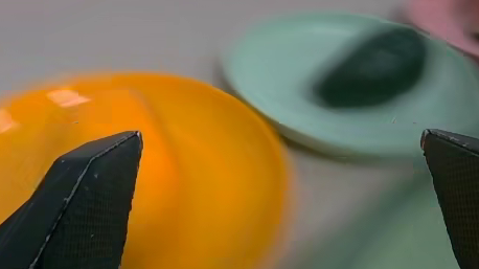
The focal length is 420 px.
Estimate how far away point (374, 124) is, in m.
0.279
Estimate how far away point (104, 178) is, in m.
0.079
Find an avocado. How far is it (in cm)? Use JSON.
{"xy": [377, 69], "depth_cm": 28.0}
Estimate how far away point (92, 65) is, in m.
0.331
